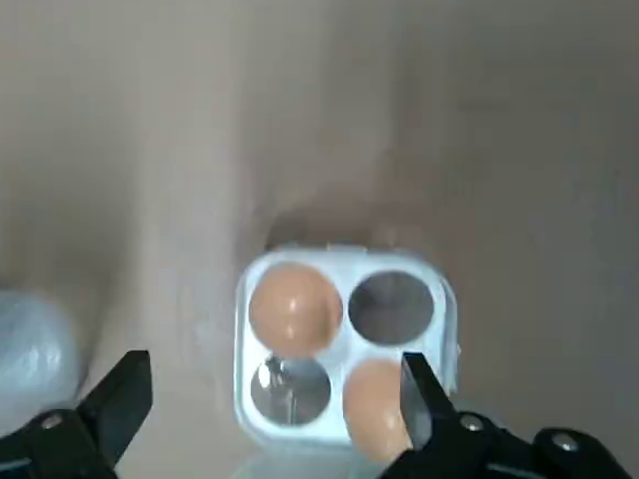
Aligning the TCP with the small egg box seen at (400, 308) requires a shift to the right.
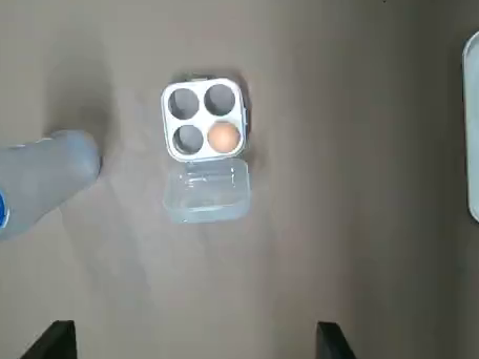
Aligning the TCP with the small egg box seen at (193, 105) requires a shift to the left.
